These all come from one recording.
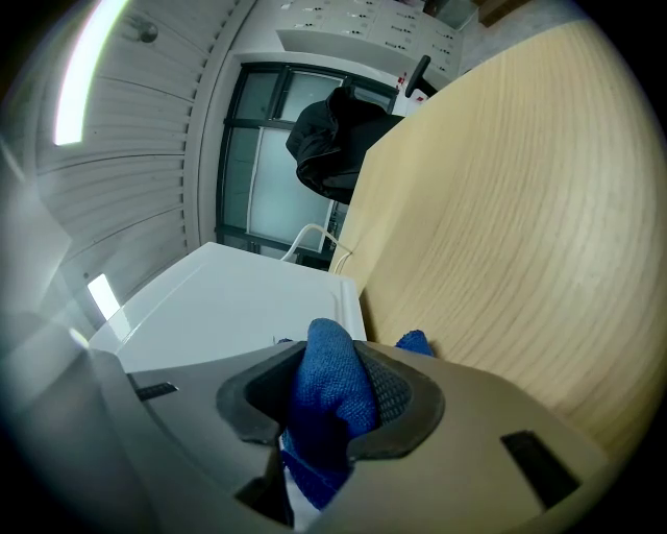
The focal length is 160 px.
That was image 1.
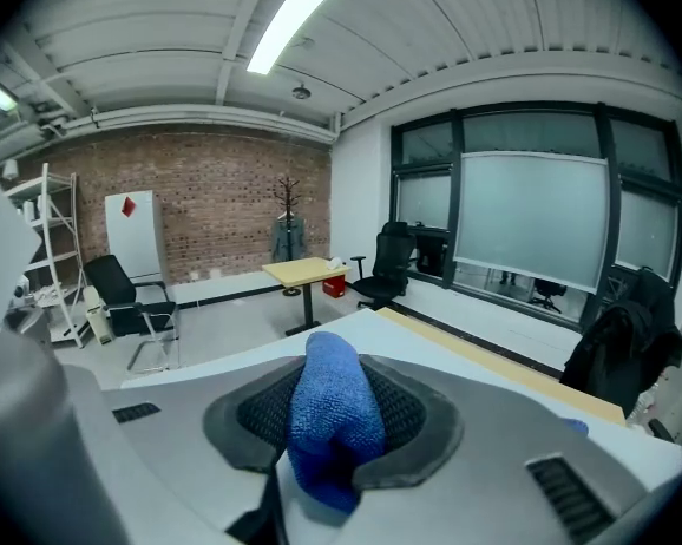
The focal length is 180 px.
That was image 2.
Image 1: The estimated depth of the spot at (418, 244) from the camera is 0.14m.
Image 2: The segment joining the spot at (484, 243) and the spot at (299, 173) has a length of 2.84m.
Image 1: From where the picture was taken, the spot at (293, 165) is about 2.00m away.
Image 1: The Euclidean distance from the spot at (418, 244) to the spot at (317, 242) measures 2.44m.
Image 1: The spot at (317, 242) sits 2.53m from the camera.
